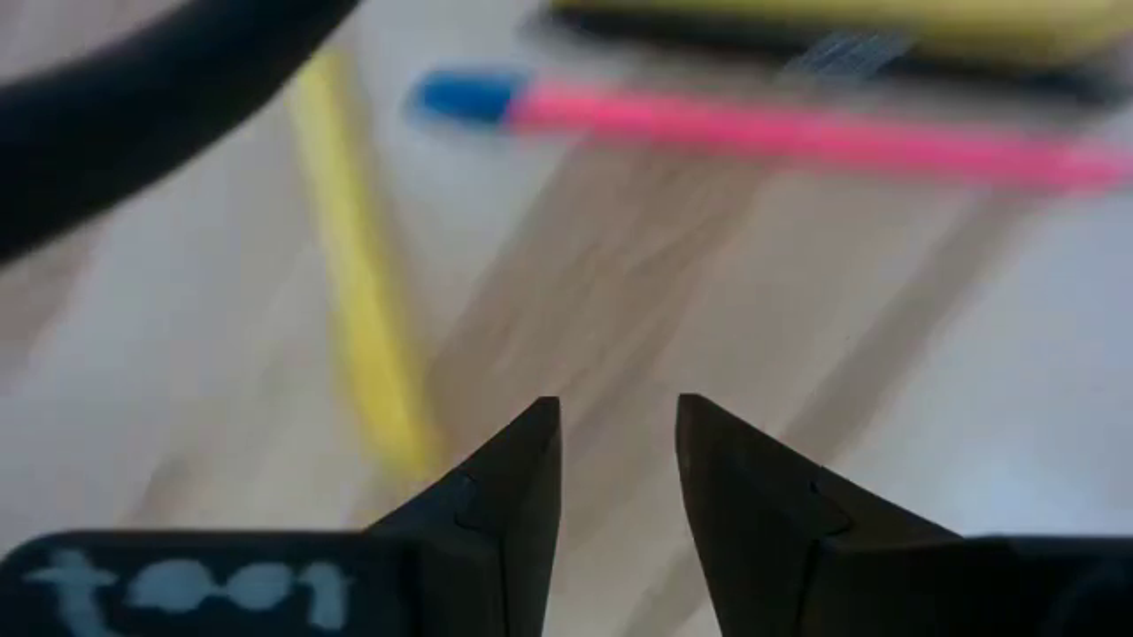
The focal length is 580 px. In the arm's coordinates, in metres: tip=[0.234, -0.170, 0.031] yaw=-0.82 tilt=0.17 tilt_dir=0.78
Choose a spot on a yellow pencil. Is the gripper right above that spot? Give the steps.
Yellow pencil: pixel (363, 282)
Where the gripper would land: (610, 369)
Offset right in the image ≈ -0.063 m
Offset up in the image ≈ 0.023 m
Image right, in the arm's axes = (cos(yaw), sin(yaw)) = (cos(-0.82), sin(-0.82)) = (0.682, -0.731)
Image up, in the arm's axes = (-sin(yaw), cos(yaw)) = (0.731, 0.682)
Move = offset right × image right + offset up × image up = -0.063 × (0.682, -0.731) + 0.023 × (0.731, 0.682) = (-0.026, 0.062) m
Target = tip + move = (0.234, -0.170) + (-0.026, 0.062) = (0.208, -0.108) m
Distance to move = √((-0.026)² + 0.062²) = 0.067 m
Lined up (within 0.02 m)? 0.067 ≥ 0.02, so no
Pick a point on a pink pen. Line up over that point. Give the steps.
Pink pen: pixel (799, 122)
Where the gripper would land: (610, 369)
Offset right in the image ≈ 0.044 m
Offset up in the image ≈ 0.062 m
Image right, in the arm's axes = (cos(yaw), sin(yaw)) = (cos(-0.82), sin(-0.82)) = (0.682, -0.731)
Image up, in the arm's axes = (-sin(yaw), cos(yaw)) = (0.731, 0.682)
Move = offset right × image right + offset up × image up = 0.044 × (0.682, -0.731) + 0.062 × (0.731, 0.682) = (0.075, 0.010) m
Target = tip + move = (0.234, -0.170) + (0.075, 0.010) = (0.309, -0.160) m
Distance to move = √(0.075² + 0.010²) = 0.076 m
Lined up already (within 0.02 m)? 0.076 ≥ 0.02, so no
